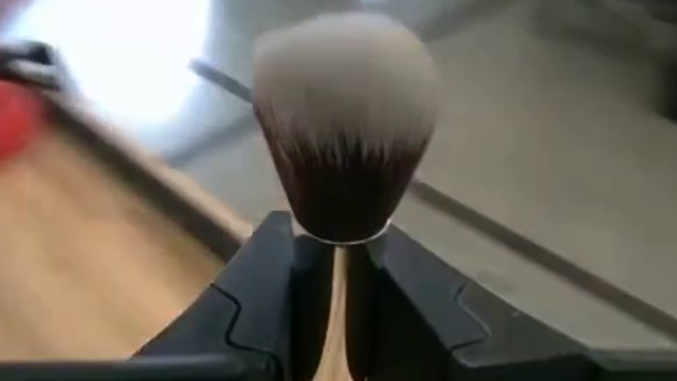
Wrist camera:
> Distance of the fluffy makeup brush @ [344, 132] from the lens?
3.0 in
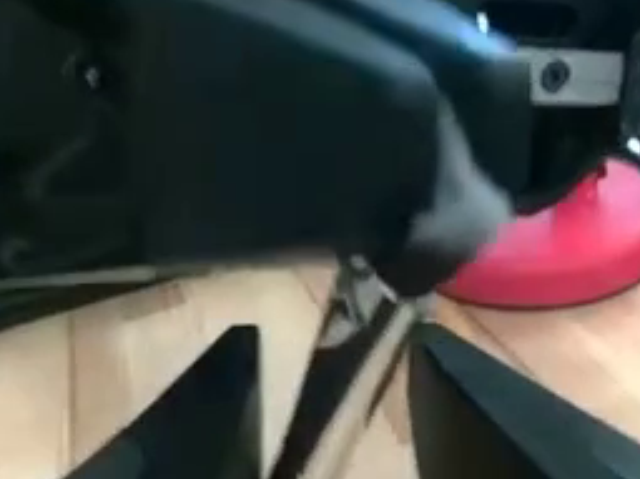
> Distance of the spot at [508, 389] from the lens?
3.4 in
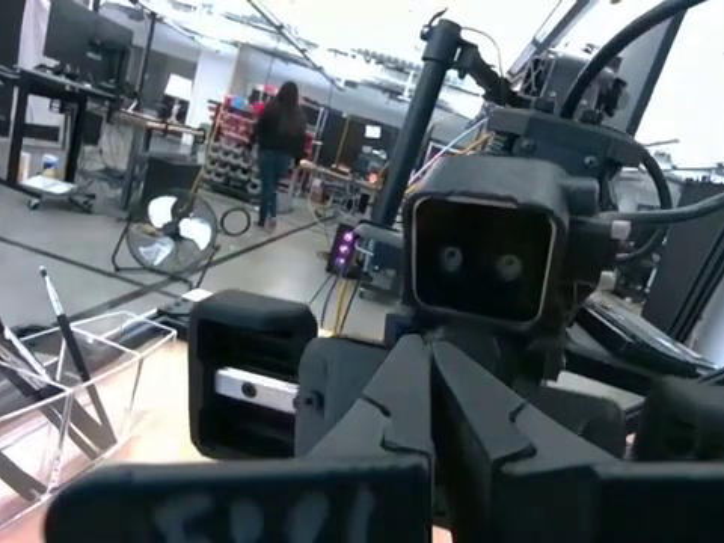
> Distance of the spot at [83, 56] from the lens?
139.1 in
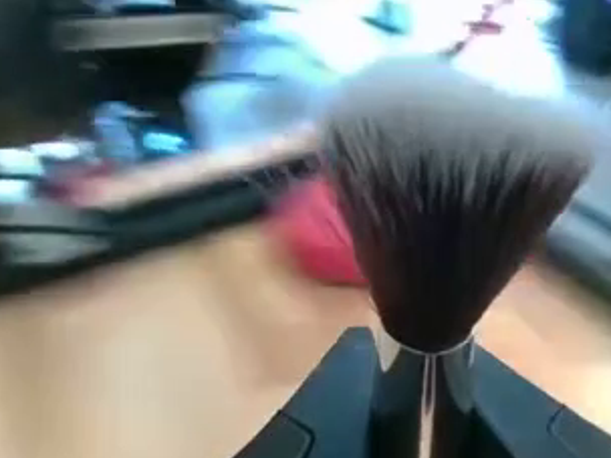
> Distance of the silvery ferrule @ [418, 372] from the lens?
3.4 in
